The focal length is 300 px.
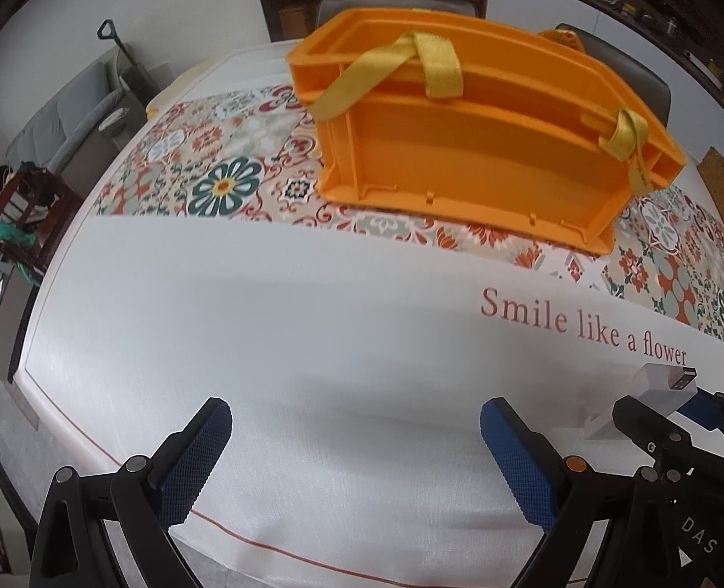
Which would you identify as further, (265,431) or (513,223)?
(513,223)

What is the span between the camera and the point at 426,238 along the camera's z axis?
249 millimetres

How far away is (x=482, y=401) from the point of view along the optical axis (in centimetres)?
19.1

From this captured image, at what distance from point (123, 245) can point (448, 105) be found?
0.366m

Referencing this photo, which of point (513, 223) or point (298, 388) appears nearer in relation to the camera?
point (298, 388)

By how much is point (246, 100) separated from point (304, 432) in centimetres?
48.1

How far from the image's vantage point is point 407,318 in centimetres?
22.1

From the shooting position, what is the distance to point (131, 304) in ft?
0.801

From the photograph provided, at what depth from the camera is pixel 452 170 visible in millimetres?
216

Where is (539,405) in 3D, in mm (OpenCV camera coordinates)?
(132, 80, 185)

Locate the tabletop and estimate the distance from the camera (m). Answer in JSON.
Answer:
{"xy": [261, 335], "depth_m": 0.222}

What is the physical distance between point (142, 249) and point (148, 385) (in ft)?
0.520

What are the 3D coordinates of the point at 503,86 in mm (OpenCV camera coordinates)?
(80, -119, 129)

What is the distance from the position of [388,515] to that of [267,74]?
0.652 m

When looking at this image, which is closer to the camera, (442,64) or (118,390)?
(442,64)

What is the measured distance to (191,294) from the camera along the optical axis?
0.242 metres

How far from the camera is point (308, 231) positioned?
0.854ft

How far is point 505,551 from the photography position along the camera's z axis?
0.457 ft
